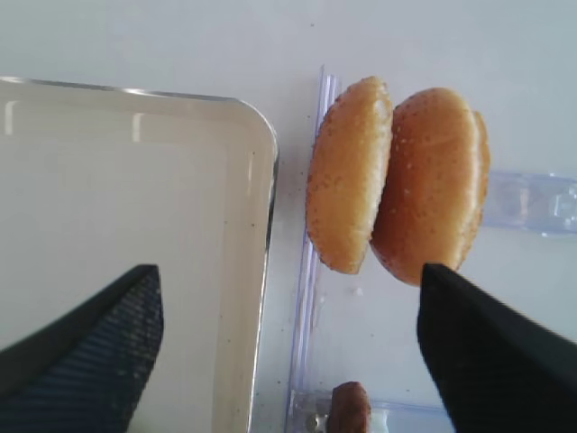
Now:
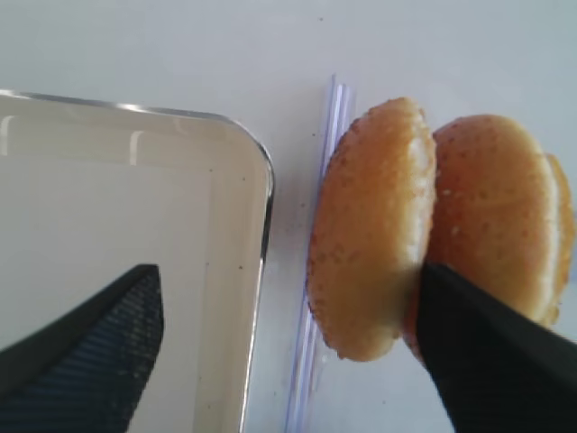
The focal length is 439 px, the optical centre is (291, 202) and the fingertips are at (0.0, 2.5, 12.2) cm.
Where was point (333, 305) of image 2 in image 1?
[324, 222]
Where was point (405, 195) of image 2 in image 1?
[371, 136]
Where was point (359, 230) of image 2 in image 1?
[340, 162]
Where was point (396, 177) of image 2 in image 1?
[365, 125]
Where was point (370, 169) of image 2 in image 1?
[347, 121]
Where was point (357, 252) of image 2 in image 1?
[340, 177]
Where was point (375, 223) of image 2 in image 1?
[351, 156]
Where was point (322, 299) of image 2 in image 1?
[317, 219]
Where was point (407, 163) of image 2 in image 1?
[372, 116]
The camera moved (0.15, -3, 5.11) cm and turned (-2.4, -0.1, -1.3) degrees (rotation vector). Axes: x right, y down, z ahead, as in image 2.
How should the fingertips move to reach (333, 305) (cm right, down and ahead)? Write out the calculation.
In image 1: (324, 222)
Lens distortion: small
With the camera's turn undone = (324, 222) rotated by (2.4, 0.1, 1.3) degrees = (324, 204)
Parallax in y = 204 - 305 = -101 px
Pixels from centre = 204 - 202 = 2 px
Depth = (focal length * move down - pixels from centre * move ahead) / parallax = (439 * (-3) - 2 * 5.11) / (-101) = (-1317 - 10.22) / (-101) = -1327.22 / (-101) = 13.1 cm
Right of the camera = (x - centre x) * depth / focal length = (333 - 291) * 13.1 / 439 = 1.3 cm
Down from the camera = (y - centre y) * depth / focal length = (305 - 202) * 13.1 / 439 = 3.1 cm
From the fingertips = (right, down, depth) - fingertips = (1.3, 3.1, 13.1) - (0.0, 2.5, 12.2) = (1.3, 0.6, 0.9) cm
Between the fingers? maybe
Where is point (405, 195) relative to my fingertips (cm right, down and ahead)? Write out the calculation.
In image 1: (371, 136)
Lens distortion: small
With the camera's turn undone = (371, 136) rotated by (2.4, 0.1, 1.3) degrees = (374, 119)
Parallax in y = 119 - 195 = -76 px
Pixels from centre = 119 - 202 = -83 px
Depth = (focal length * move down - pixels from centre * move ahead) / parallax = (439 * (-3) - (-83) * 5.11) / (-76) = (-1317 - (-424.13)) / (-76) = -892.87 / (-76) = 11.7 cm
Right of the camera = (x - centre x) * depth / focal length = (405 - 291) * 11.7 / 439 = 3.0 cm
Down from the camera = (y - centre y) * depth / focal length = (195 - 202) * 11.7 / 439 = -0.2 cm
From the fingertips = (right, down, depth) - fingertips = (3.0, -0.2, 11.7) - (0.0, 2.5, 12.2) = (3.0, -2.7, -0.5) cm
Between the fingers? no
